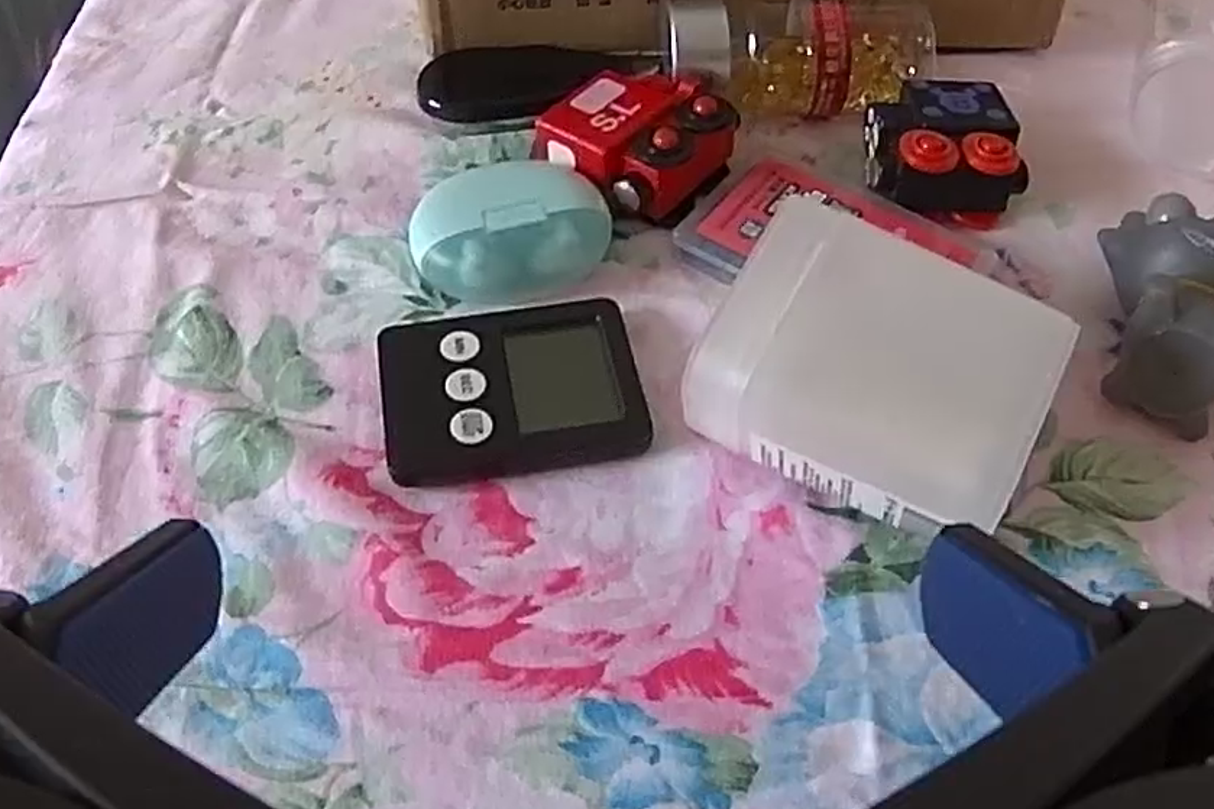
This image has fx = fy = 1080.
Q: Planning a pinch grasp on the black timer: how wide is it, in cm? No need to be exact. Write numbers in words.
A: seven centimetres
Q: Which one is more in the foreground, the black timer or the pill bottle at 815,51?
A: the black timer
